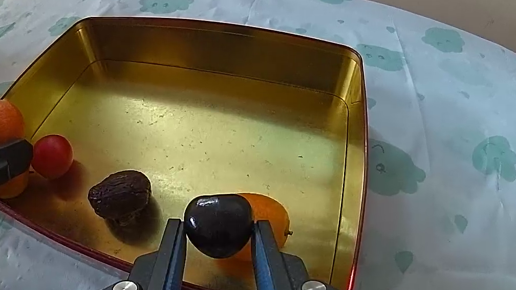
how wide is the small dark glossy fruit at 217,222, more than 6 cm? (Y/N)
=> N
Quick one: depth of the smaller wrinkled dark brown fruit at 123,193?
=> 16.3 cm
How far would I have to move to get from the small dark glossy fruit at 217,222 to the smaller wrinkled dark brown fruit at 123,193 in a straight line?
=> 7.2 cm
